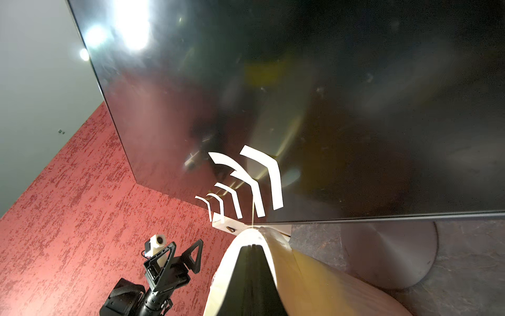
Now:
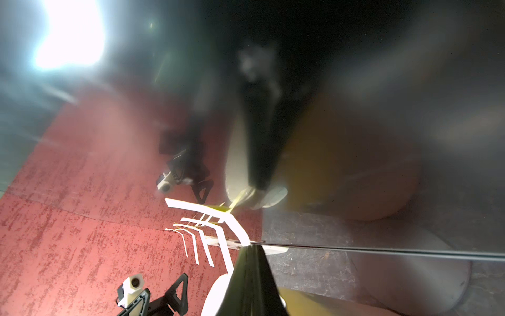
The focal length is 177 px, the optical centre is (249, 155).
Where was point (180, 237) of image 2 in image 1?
[192, 218]
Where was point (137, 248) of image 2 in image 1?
[156, 221]
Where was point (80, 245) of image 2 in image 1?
[110, 209]
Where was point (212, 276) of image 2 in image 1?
[216, 257]
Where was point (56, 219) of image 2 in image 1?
[93, 184]
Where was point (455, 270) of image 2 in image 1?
[425, 254]
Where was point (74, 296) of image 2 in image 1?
[101, 251]
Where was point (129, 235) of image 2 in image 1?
[150, 208]
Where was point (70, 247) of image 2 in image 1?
[102, 210]
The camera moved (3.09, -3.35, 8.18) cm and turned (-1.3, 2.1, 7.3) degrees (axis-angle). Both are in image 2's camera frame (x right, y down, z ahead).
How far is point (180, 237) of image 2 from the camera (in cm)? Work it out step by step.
In image 1: (192, 218)
Lens distortion: small, but non-square pixels can throw off triangulation
Estimated depth ≈ 74.9 cm
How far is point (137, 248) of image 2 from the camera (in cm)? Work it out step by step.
In image 1: (156, 221)
Lens distortion: small, but non-square pixels can throw off triangulation
Estimated depth ≈ 67.9 cm
